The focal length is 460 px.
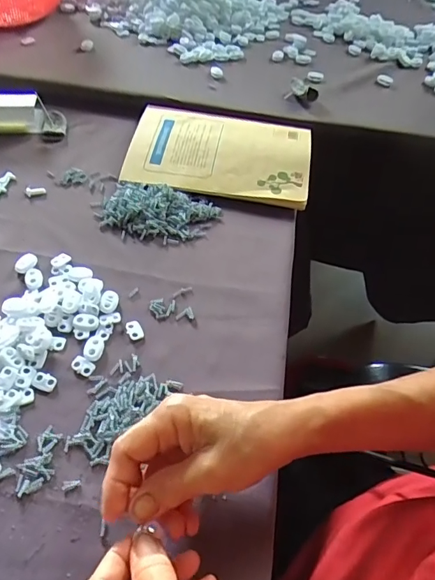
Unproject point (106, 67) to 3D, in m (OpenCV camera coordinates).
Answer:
(-0.161, -0.321, 0.678)

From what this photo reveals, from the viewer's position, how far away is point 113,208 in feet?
1.603

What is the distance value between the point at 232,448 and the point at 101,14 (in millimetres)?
757

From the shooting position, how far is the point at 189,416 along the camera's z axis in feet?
0.880

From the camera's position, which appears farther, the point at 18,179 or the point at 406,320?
the point at 406,320

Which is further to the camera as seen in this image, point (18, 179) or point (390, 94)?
point (390, 94)

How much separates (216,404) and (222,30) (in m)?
0.668

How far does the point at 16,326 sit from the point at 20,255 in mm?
93

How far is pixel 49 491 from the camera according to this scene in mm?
317

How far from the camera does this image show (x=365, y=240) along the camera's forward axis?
0.796 m

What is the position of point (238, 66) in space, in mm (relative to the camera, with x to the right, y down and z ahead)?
(30, -323, 677)

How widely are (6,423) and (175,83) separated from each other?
48.9 cm

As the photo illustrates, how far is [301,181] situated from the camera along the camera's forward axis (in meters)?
0.519

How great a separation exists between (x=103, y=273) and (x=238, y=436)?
0.764ft

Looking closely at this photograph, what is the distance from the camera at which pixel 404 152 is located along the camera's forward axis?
62.0cm

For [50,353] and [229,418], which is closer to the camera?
[229,418]

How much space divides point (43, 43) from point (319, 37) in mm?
426

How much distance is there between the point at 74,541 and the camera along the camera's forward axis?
299 millimetres

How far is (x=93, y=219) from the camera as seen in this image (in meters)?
0.488

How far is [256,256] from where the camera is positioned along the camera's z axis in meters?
0.471

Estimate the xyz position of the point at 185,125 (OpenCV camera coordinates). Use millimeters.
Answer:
(-39, -201, 572)

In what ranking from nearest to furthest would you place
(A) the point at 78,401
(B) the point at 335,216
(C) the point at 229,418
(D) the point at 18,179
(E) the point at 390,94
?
(C) the point at 229,418 → (A) the point at 78,401 → (D) the point at 18,179 → (E) the point at 390,94 → (B) the point at 335,216

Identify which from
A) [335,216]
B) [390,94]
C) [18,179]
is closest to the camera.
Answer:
[18,179]
